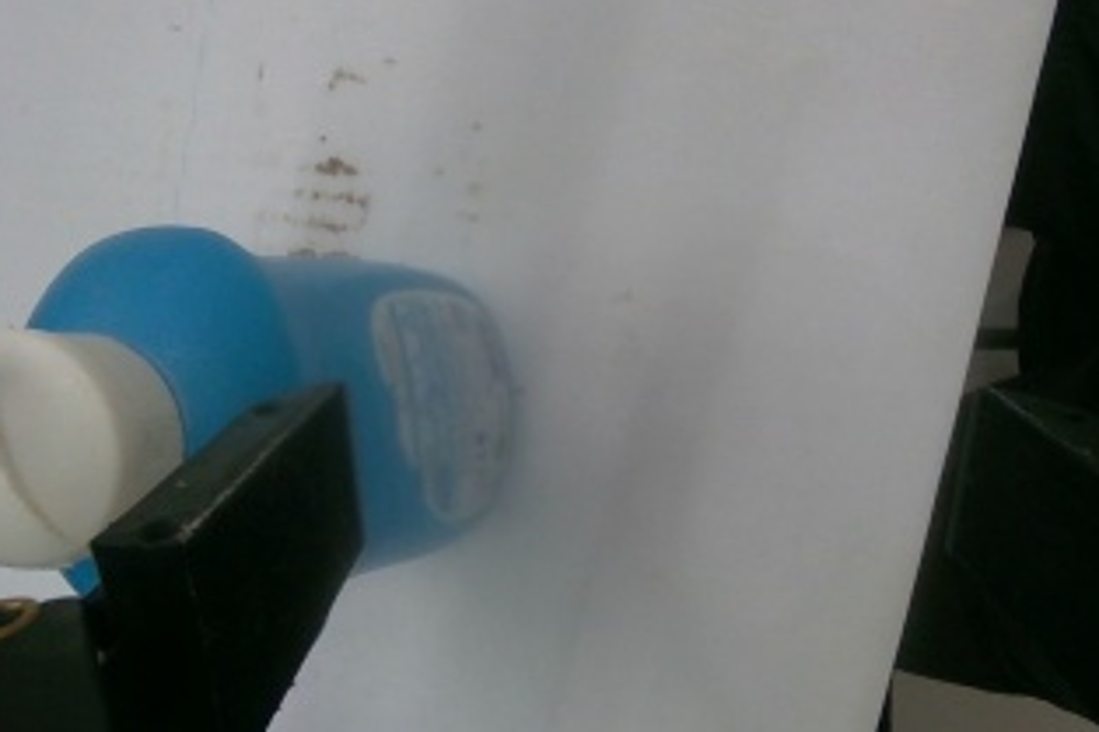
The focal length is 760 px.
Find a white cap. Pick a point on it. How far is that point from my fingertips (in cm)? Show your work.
Where the fingertips would meet: at (646, 450), depth ≈ 11.4 cm
White cap: at (26, 418), depth ≈ 9.3 cm
Ahead = object depth - fingertip depth = 9.3 - 11.4 = -2.1 cm
Right of the fingertips ≈ -7.8 cm
Down from the fingertips ≈ -0.5 cm
Straight-line distance = √(ahead² + right² + down²) = √((-2.1)² + (-7.8)² + (-0.5)²) = 8.1 cm
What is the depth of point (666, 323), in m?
0.274
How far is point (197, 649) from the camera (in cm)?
6.8
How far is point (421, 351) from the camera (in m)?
0.189
